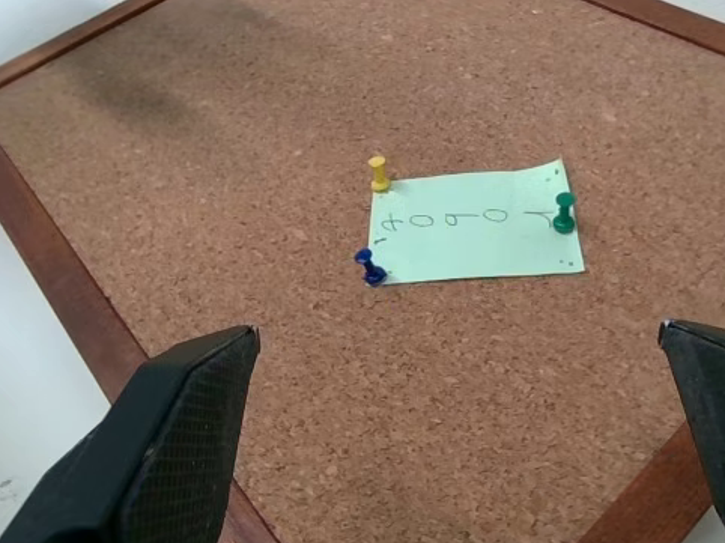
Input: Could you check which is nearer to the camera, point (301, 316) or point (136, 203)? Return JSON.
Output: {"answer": "point (301, 316)"}
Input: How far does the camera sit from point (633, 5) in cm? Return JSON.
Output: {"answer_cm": 27.4}
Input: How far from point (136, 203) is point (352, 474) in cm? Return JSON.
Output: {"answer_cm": 15.5}
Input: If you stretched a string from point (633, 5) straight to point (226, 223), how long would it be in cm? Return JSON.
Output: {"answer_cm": 21.4}
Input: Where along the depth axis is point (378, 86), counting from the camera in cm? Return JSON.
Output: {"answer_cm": 27.4}
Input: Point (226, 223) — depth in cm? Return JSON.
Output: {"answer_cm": 24.0}
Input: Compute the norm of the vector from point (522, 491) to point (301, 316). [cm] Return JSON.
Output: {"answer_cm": 9.2}
